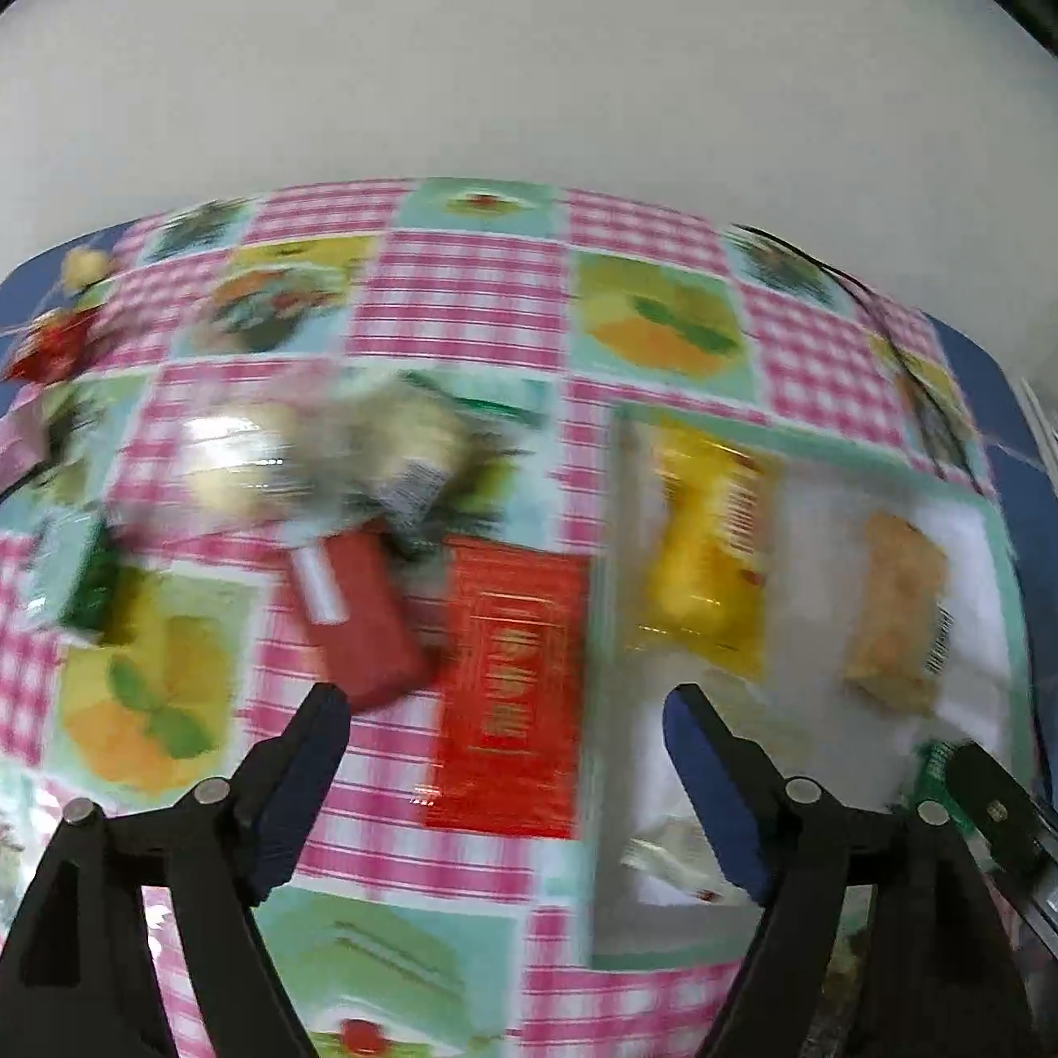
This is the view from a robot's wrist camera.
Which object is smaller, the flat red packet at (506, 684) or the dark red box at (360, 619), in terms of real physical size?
The dark red box
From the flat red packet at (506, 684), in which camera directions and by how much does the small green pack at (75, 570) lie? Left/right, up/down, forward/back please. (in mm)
Left: 200 millimeters / up: 41 millimeters / back: 14 millimeters
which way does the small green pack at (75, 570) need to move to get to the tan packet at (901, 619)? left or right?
Right
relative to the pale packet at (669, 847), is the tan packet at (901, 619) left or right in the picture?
Right
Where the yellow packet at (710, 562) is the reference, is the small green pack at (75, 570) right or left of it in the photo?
Left
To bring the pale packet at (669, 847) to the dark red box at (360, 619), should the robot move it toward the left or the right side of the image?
Left
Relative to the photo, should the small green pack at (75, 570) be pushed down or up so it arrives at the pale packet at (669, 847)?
Down
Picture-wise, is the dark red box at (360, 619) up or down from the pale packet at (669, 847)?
Up
